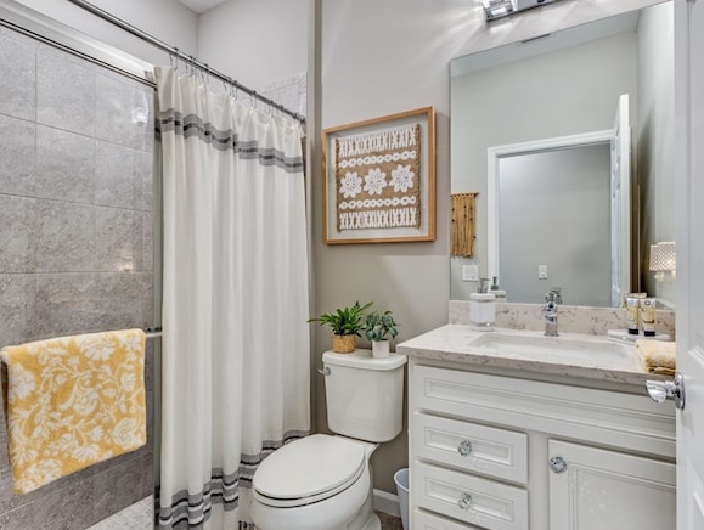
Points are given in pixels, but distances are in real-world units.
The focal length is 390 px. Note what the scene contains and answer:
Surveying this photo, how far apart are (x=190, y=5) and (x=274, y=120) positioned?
1.34 m

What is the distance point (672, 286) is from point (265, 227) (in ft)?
5.16

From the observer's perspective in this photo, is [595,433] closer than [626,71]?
Yes

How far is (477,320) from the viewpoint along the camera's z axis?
164 cm

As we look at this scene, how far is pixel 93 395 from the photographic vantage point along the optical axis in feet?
4.22

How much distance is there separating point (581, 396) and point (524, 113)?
1.16m

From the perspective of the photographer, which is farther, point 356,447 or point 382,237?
point 382,237

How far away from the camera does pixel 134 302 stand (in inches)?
76.4

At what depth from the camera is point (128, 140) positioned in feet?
6.34

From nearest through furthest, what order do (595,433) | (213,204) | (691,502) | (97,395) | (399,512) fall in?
(691,502) < (595,433) < (97,395) < (213,204) < (399,512)

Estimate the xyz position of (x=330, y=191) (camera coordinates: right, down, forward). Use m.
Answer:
(-0.12, -0.40, 2.13)

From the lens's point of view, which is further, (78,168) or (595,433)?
(78,168)

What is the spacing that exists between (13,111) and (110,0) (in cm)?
94

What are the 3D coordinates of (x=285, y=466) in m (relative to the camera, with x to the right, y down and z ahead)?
(-0.25, 0.74, 1.45)

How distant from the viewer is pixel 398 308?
193 centimetres

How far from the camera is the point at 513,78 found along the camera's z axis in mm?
1659

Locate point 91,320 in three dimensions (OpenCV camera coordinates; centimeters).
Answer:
(-119, 25, 180)

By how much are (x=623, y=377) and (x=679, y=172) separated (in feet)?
1.77

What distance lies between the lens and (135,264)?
77.0 inches

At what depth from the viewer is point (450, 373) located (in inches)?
50.2

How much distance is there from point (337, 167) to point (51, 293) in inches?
55.9

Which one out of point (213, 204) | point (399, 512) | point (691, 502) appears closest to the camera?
point (691, 502)

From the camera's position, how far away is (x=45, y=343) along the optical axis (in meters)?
1.21
